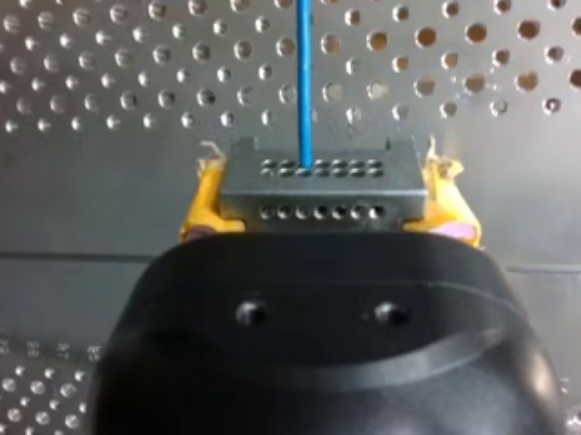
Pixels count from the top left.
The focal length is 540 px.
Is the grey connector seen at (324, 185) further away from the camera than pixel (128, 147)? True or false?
False
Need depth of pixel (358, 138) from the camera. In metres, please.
About 0.242 m from the camera.
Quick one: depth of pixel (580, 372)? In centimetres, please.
About 23.8 cm.
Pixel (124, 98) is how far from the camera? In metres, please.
Roughly 0.269 m.
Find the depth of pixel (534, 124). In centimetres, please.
That's 22.2 cm.
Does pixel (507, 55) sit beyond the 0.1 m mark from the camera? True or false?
True
